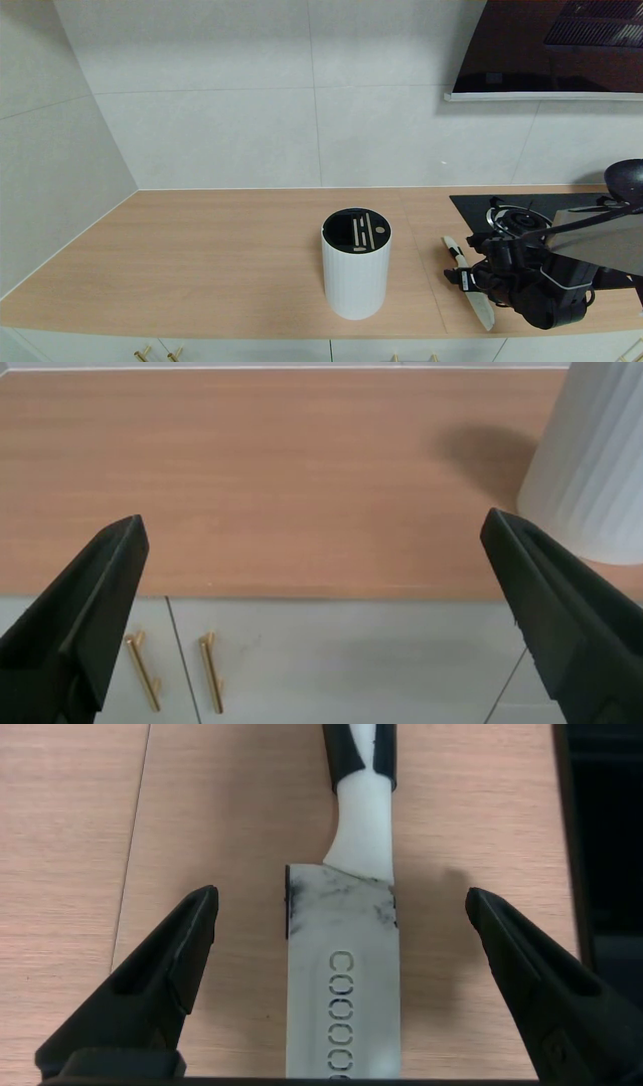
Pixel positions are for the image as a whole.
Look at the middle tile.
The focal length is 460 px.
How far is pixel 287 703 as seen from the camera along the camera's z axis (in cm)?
61.2

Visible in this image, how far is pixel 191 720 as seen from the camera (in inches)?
25.33

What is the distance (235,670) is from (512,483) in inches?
16.44

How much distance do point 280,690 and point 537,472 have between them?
0.395 metres

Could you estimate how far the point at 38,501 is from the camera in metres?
0.524

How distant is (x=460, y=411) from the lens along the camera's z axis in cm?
77.0

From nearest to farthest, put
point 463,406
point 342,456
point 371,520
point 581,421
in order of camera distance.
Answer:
point 581,421 → point 371,520 → point 342,456 → point 463,406

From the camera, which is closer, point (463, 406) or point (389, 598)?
point (389, 598)

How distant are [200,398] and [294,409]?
0.553ft

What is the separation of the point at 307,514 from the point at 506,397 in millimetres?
497

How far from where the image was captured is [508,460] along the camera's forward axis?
64.2 centimetres

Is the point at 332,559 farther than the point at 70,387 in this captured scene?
No

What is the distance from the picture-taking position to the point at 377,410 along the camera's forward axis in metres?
0.763

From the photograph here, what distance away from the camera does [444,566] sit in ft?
1.533

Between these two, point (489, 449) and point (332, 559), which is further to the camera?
point (489, 449)

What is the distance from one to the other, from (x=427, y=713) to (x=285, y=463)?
0.398 meters

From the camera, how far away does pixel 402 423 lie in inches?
28.42

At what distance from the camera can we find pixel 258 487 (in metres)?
0.566

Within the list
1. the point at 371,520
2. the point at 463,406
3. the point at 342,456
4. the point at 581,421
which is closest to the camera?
the point at 581,421

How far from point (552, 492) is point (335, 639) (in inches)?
10.63

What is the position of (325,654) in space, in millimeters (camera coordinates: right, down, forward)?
(3, 129, 532)

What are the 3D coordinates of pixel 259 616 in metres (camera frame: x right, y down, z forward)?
(-0.066, 0.077, 0.475)

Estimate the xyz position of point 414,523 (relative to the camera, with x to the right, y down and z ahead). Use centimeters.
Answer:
(10.0, -2.2, 52.0)
